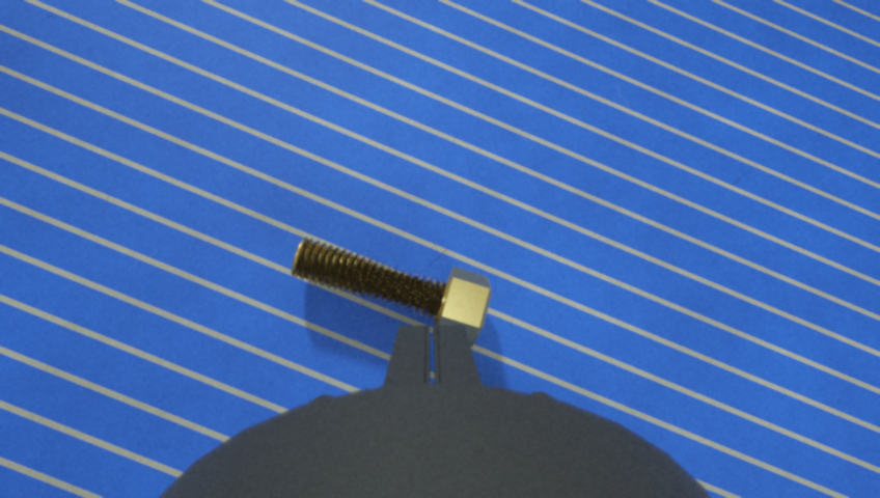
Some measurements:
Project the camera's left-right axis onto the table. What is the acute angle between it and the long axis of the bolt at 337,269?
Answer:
16°.
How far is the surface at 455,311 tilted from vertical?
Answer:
90°.
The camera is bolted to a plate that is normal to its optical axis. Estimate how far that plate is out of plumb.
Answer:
74°.
